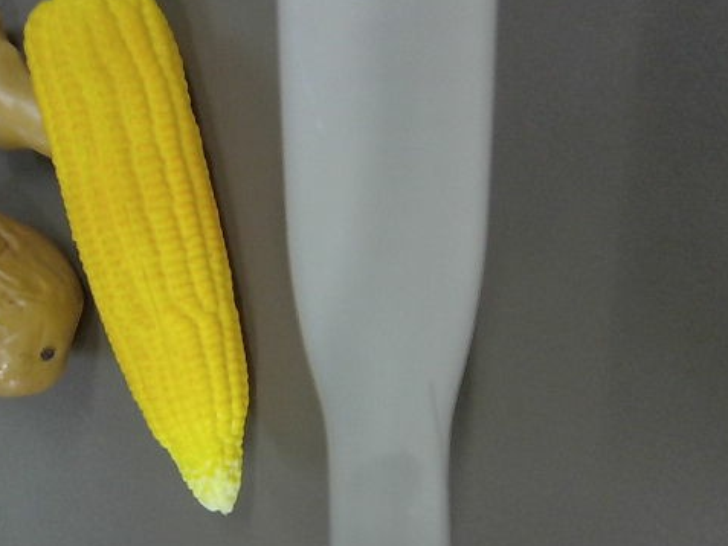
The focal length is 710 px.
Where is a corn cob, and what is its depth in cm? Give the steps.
Position in the image: (104, 60)
Edges: (79, 251), (216, 216)
Size in the image = sqrt((216 - 79)^2 + (251 - 216)^2) = 141 px
Real size: about 4.8 cm
Distance from the camera = focal length * real size / size in the image = 710 * 4.8 / 141 = 24.2 cm
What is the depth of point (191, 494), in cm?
29.4
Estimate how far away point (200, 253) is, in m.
0.238
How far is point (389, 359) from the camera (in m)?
0.163
